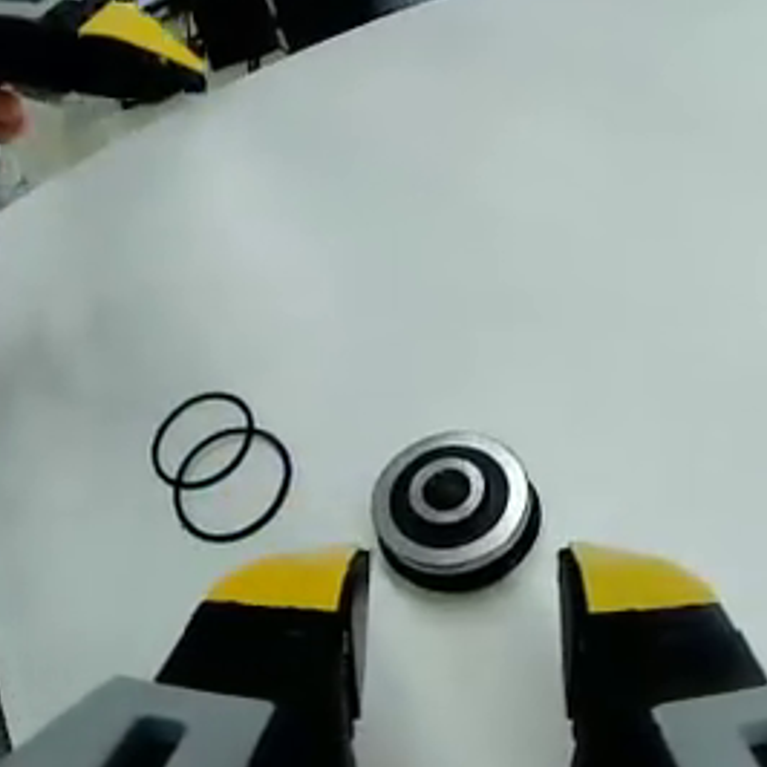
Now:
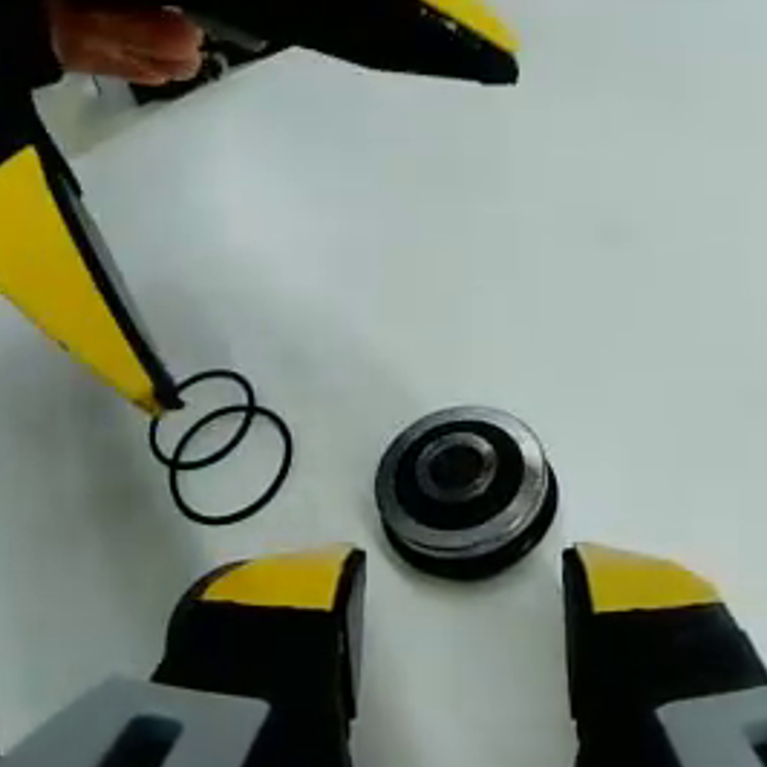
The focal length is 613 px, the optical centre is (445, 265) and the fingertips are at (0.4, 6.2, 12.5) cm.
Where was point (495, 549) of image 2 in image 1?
[486, 564]
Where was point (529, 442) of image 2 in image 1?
[513, 466]
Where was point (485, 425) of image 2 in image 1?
[473, 450]
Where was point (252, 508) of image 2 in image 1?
[253, 527]
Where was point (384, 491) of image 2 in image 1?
[380, 512]
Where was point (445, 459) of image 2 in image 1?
[436, 483]
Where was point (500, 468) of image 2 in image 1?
[487, 491]
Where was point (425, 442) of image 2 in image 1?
[417, 466]
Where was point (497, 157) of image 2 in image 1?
[479, 174]
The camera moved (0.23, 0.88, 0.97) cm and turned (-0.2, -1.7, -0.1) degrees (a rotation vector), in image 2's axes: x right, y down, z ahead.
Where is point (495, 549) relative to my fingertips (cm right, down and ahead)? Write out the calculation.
Match in image 1: (486, 564)
Lens distortion: too large to triangulate
Depth by eye ~ 12.4 cm
Right of the camera ~ 1.1 cm
Down from the camera ~ 6.2 cm
Offset = (right, down, depth) - fingertips = (1.1, 6.2, 12.4) - (0.4, 6.2, 12.5) = (0.7, 0.0, -0.1) cm
Between the fingers? yes
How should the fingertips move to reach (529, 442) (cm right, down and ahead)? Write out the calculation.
Match in image 1: (513, 466)
Lens distortion: too large to triangulate
Depth by eye ~ 14.0 cm
Right of the camera ~ 2.0 cm
Down from the camera ~ 4.2 cm
Offset = (right, down, depth) - fingertips = (2.0, 4.2, 14.0) - (0.4, 6.2, 12.5) = (1.6, -2.0, 1.5) cm
Between the fingers? no
